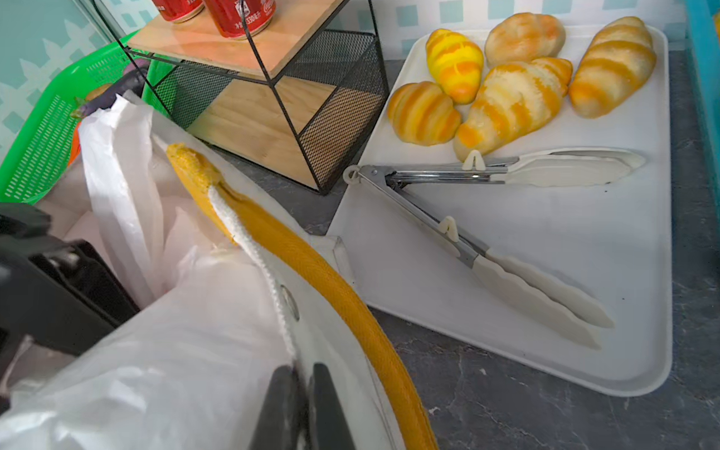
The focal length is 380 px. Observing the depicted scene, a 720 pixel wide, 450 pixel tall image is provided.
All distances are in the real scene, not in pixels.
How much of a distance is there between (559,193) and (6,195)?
709 millimetres

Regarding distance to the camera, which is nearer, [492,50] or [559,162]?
[559,162]

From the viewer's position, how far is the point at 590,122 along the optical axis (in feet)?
1.30

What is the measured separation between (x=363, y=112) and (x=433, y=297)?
9.32 inches

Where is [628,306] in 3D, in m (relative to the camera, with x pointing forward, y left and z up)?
(0.314, -0.191, -0.052)

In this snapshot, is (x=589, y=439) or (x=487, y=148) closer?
(x=589, y=439)

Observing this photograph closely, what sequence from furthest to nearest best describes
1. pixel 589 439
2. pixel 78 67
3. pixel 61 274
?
pixel 78 67 > pixel 589 439 > pixel 61 274

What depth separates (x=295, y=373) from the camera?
0.297 feet

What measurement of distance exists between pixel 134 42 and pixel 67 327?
0.45 meters

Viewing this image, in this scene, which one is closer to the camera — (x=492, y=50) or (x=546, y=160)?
(x=546, y=160)

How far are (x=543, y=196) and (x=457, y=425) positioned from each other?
0.655ft

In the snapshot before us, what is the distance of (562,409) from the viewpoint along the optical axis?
0.29 metres

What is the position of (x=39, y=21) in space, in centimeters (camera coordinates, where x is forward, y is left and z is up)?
(60.5, 62.5, 37.0)

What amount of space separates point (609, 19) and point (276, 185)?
433 mm

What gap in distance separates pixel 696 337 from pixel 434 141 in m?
0.25

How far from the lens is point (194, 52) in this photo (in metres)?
0.36

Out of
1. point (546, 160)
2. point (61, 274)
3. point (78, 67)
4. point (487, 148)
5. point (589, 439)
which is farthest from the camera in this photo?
point (78, 67)

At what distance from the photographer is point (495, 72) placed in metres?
0.41

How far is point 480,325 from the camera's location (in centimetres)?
32.8

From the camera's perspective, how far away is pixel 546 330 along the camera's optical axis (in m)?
0.32

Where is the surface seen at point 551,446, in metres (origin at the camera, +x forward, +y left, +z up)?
(0.287, -0.122, -0.134)

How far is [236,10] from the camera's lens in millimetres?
319

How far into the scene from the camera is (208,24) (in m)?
0.39
